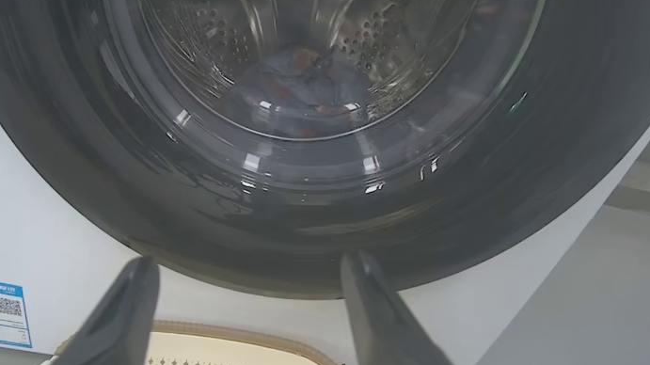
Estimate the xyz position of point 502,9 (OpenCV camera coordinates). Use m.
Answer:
(0.119, -0.116, 0.324)

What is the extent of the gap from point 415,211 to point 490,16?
14.9 cm

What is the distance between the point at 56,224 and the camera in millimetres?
373

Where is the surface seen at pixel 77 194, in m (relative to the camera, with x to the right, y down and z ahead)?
(-0.187, 0.009, 0.325)

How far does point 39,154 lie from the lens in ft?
1.00

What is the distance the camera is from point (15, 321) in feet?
1.44

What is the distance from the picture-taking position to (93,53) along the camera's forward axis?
0.30 metres

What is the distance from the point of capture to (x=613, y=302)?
3.085 ft

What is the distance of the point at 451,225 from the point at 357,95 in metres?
0.13

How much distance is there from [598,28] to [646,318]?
0.84 metres

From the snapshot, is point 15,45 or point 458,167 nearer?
point 15,45

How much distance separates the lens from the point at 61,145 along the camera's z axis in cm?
30.5

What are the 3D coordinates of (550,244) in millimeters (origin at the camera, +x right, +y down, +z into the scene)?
(205, 57, 444)

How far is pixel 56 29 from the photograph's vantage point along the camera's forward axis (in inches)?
10.97

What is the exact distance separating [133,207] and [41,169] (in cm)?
7.2

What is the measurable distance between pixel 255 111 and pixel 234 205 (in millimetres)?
78

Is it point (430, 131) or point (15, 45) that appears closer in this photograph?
point (15, 45)

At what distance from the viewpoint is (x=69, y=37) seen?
0.28 metres

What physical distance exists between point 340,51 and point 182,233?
0.19m

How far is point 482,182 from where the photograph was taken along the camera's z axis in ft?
1.18

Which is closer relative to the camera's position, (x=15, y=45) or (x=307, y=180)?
(x=15, y=45)
